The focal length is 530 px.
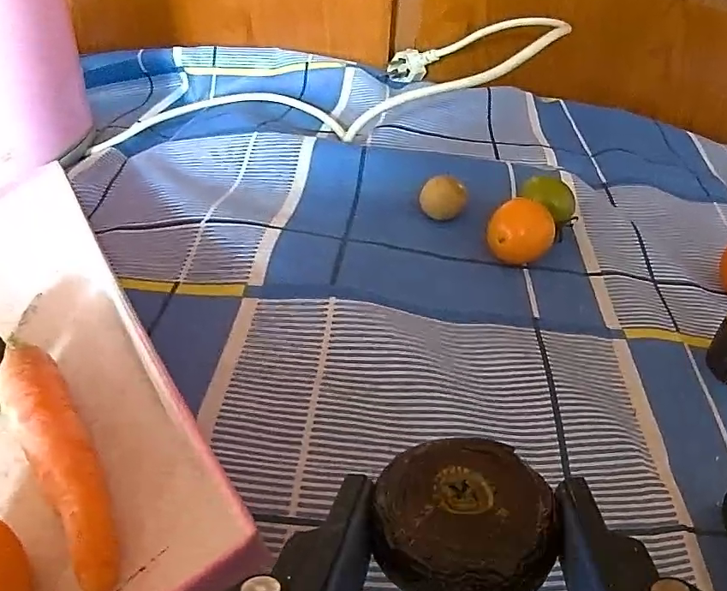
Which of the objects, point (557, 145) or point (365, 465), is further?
point (557, 145)

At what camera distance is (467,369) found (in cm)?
20.9

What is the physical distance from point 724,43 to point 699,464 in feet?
1.524

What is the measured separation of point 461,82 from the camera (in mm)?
304

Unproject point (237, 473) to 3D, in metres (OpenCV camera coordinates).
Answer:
(-0.044, 0.058, 0.168)

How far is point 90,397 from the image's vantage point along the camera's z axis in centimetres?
18.9

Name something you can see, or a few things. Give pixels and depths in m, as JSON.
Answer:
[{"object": "dark brown round fruit", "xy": [465, 539], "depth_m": 0.095}, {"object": "carrot", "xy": [66, 465], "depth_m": 0.141}, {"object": "pink box", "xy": [193, 439], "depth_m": 0.139}]

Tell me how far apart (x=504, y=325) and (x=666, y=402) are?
81mm

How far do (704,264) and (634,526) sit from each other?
204 mm

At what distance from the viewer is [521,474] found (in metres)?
0.104

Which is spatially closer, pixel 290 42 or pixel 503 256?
pixel 503 256

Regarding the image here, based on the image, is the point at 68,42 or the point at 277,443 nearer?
the point at 277,443

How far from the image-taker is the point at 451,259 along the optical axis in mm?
269

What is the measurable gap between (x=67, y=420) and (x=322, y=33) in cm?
41.9

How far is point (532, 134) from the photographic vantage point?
1.304 ft

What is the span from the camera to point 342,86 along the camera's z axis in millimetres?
443

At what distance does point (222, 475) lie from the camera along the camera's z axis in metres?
0.130

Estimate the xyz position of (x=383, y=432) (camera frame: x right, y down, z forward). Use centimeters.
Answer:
(0.6, 4.9, 18.5)
